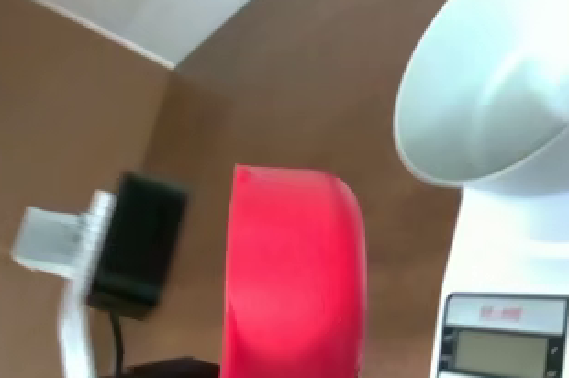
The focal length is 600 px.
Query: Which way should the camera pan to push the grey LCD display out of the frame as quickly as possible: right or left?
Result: left
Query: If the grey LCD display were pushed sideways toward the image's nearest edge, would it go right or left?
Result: right
